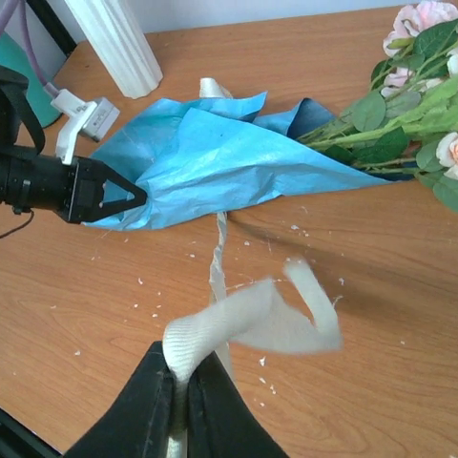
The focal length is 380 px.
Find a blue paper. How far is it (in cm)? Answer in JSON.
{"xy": [205, 156], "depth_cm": 39.6}
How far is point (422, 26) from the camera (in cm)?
40.4
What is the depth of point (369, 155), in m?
0.384
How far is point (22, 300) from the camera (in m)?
0.529
